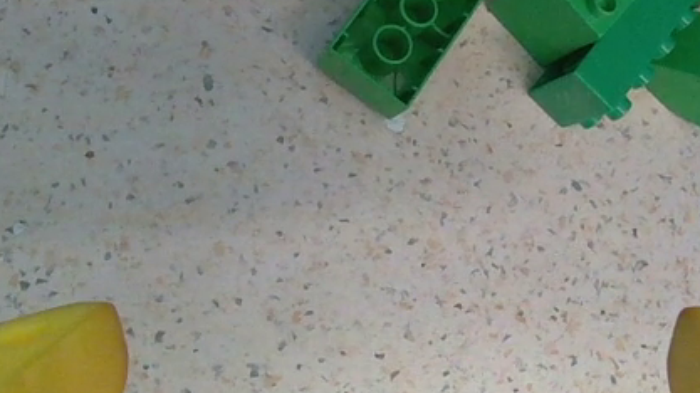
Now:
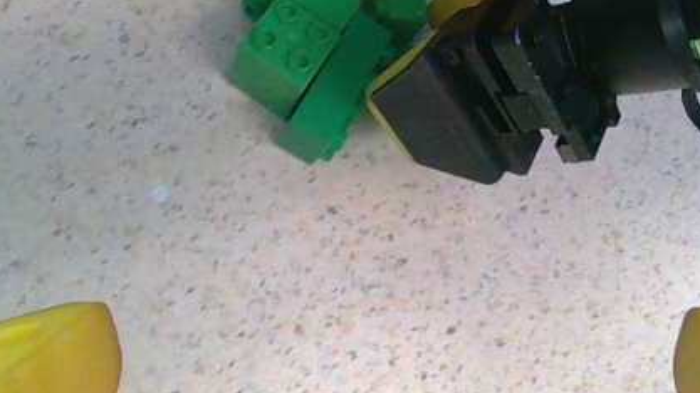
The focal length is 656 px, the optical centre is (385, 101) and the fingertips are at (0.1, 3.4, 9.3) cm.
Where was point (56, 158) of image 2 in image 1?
[290, 52]
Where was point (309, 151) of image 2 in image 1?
[567, 111]
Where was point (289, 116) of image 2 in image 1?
[564, 64]
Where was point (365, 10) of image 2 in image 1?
out of view
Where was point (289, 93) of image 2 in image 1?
[577, 37]
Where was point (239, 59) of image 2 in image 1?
out of view
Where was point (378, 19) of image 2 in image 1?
out of view
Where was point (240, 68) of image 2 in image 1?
out of view
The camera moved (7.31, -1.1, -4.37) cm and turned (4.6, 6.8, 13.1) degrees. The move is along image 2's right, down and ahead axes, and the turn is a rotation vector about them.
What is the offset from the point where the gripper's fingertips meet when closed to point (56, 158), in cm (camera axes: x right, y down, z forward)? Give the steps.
Same point in image 1: (290, 52)
Lens distortion: small
With the camera's turn undone = (290, 52) rotated by (-4.6, -6.8, -13.1) degrees = (207, 136)
Parallax in x = 207 − 56 = 151 px
Pixels from centre = 207 − 385 = -178 px
Depth = (focal length × move right − pixels from centre × move ahead) / parallax = (656 × 7.31 − (-178) × (-4.37)) / 151 = (4795.36 − 777.86) / 151 = 4017.5 / 151 = 26.6 cm
Right of the camera ≈ -13.5 cm
Down from the camera ≈ 2.3 cm
From the fingertips = (right, down, depth) − fingertips = (-13.5, 2.3, 26.6) − (0.1, 3.4, 9.3) = (-13.6, -1.1, 17.3) cm
Would the fingertips close on that exact spot? no
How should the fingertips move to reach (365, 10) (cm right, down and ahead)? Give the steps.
Same point in image 1: out of view, so can't triangulate
Estimated depth ≈ 31.7 cm
Right of the camera = (x − centre x) × depth / focal length = (365 − 385) × 31.7 / 656 = -1.0 cm
Down from the camera = (y − centre y) × depth / focal length = (10 − 101) × 31.7 / 656 = -4.4 cm
From the fingertips = (right, down, depth) − fingertips = (-1.0, -4.4, 31.7) − (0.1, 3.4, 9.3) = (-1.1, -7.8, 22.4) cm
Would the fingertips close on that exact spot? no
